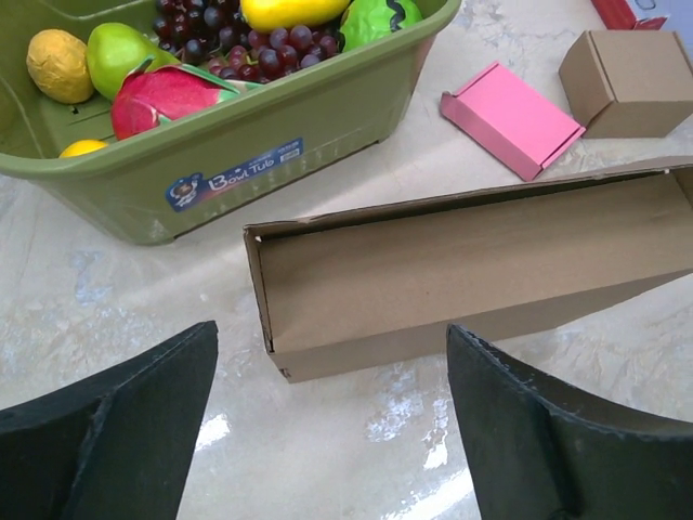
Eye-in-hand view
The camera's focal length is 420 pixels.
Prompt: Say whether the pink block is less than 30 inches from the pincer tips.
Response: yes

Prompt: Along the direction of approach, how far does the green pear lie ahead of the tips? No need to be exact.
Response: 12 inches

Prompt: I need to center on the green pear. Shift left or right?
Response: left

